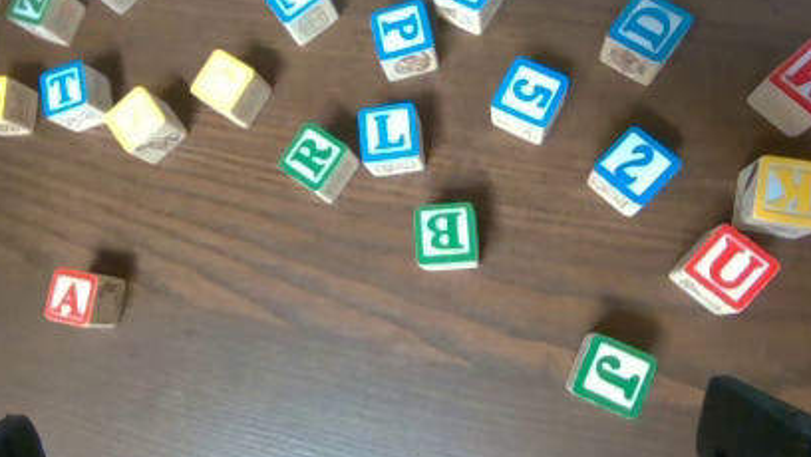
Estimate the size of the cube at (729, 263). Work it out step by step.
Real span ~ 3.4 cm
Endpoints: (700, 301), (748, 240)
Span in the image = sqrt((748 - 700)**2 + (301 - 240)**2) = 78 px
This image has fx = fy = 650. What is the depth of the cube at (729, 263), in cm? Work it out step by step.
Distance from the camera = focal length * real span / span in the image = 650 * 3.4 / 78 = 28.3 cm
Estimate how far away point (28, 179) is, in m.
0.423
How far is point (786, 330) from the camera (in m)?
0.307
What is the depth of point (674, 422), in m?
0.311
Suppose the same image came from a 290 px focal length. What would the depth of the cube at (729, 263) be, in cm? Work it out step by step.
Distance from the camera = focal length * real span / span in the image = 290 * 3.4 / 78 = 12.6 cm
